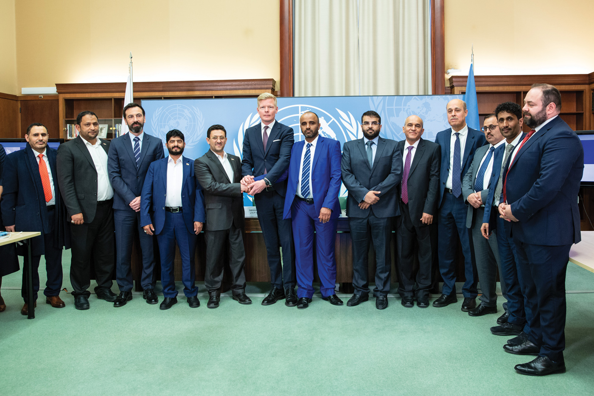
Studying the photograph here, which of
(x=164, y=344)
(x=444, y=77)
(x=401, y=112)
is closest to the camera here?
(x=164, y=344)

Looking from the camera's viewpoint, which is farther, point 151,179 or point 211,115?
point 211,115

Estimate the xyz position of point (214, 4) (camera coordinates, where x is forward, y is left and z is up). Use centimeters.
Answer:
(761, 159, 372)

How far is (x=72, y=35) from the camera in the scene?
8.03 metres

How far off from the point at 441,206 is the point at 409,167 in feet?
1.44

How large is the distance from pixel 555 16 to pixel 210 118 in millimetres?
6635

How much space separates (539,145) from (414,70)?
555cm

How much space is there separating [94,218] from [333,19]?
18.9ft

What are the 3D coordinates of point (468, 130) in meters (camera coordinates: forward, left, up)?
(3.39, -1.47, 0.57)

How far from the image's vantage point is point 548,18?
728cm

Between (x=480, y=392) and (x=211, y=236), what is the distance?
2.38 meters

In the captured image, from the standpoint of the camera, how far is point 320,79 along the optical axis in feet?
24.4

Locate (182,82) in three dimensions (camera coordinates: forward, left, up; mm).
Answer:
(7141, 2071, 2091)

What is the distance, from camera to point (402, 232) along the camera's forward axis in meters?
3.47

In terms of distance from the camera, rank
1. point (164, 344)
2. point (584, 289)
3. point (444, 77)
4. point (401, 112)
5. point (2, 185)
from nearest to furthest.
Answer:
1. point (164, 344)
2. point (2, 185)
3. point (584, 289)
4. point (401, 112)
5. point (444, 77)

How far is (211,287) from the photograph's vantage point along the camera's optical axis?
3570 mm

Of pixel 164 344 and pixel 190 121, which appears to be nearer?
pixel 164 344

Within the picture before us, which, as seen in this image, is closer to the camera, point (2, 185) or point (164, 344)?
point (164, 344)

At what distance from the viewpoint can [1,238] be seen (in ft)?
9.73

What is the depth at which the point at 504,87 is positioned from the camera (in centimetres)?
692

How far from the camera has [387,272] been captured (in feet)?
11.4

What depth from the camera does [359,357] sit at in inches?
97.7

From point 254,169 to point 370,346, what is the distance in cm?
183
